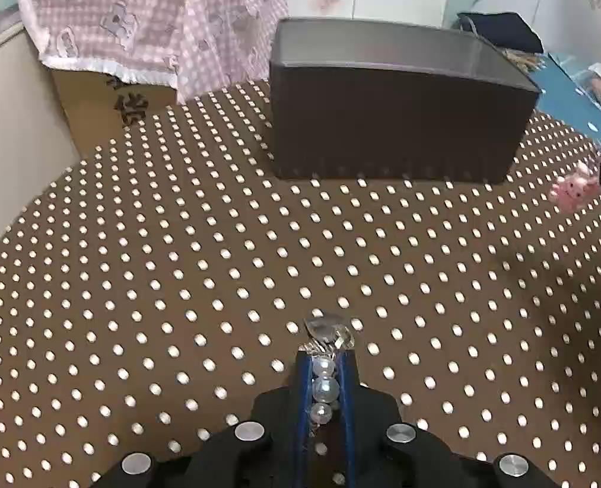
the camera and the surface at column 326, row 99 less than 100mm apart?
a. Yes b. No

b. No

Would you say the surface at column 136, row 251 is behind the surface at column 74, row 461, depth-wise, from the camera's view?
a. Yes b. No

a. Yes

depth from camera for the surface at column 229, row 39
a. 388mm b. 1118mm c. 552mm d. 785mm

d. 785mm

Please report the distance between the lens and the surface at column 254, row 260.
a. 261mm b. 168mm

b. 168mm

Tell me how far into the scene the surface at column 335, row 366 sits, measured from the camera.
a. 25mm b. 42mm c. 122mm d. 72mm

c. 122mm

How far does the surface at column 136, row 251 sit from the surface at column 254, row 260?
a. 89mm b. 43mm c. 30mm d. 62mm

d. 62mm

